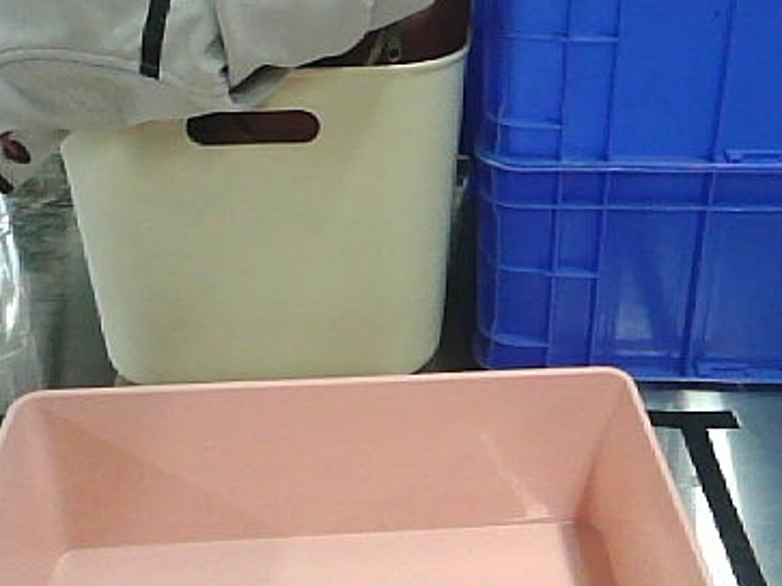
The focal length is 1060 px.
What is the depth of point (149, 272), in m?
0.66
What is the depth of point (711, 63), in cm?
62.0
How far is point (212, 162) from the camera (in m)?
0.63
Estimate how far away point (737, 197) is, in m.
0.66
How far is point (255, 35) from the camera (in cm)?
50.5
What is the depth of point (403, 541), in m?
0.59
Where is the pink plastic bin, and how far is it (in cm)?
(447, 550), 58.6 cm
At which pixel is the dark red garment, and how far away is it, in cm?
(442, 31), 63.9 cm
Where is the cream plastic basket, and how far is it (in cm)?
(330, 257), 66.3 cm
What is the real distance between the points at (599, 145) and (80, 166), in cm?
31.2
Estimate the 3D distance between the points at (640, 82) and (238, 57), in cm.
24.6
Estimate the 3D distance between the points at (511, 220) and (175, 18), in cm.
26.5
